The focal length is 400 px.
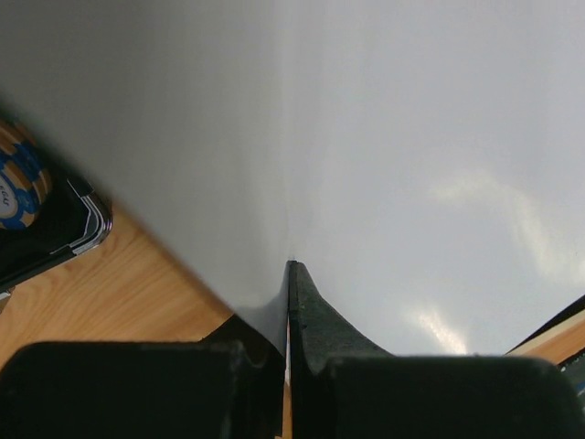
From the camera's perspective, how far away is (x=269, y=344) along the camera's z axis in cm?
7.6

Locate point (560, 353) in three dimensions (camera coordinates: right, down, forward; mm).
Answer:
(275, 138, 400)

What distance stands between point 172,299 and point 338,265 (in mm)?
93

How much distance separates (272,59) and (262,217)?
7.2 centimetres

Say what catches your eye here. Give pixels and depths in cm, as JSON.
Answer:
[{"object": "white sheet", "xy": [446, 137], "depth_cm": 20.6}]

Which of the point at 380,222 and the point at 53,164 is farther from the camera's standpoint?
the point at 380,222

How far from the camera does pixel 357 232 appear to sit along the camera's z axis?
8.47 inches

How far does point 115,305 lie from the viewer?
20.3 centimetres

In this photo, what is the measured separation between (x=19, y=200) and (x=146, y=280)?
0.268 feet

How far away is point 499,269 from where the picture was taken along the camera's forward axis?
10.86 inches

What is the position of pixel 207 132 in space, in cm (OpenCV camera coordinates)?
(-3.5, -3.6, 16.2)

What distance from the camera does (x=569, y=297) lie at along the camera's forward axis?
32.3 cm

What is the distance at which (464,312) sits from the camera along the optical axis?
0.949 ft

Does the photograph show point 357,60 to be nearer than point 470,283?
Yes

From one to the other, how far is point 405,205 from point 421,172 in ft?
0.065

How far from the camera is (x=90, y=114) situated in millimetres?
144

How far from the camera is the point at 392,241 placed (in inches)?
8.98

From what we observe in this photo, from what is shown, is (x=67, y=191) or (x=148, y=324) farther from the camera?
(x=148, y=324)
